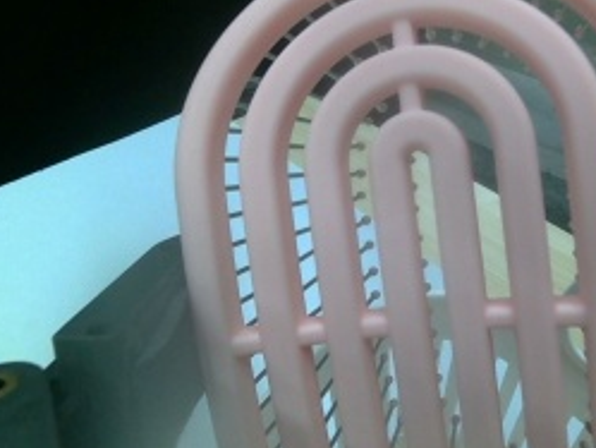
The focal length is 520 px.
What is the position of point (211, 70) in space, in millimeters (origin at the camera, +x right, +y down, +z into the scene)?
(-11, -21, 74)

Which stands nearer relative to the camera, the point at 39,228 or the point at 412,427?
the point at 412,427

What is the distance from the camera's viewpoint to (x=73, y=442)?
0.217 ft

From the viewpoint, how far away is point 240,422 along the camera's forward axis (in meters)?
0.075

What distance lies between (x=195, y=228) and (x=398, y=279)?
0.029 m

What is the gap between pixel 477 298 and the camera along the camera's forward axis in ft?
0.214

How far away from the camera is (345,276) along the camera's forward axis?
0.227 feet

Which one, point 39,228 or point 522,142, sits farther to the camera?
point 39,228

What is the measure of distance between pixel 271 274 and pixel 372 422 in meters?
0.024

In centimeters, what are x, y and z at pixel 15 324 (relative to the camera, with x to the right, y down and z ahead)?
(-13.6, 4.9, 27.7)

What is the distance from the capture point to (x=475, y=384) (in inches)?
2.61

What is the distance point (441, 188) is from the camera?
65mm

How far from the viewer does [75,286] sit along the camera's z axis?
29.2 cm

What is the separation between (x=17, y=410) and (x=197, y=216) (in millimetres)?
30

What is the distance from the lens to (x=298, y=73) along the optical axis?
0.069 m
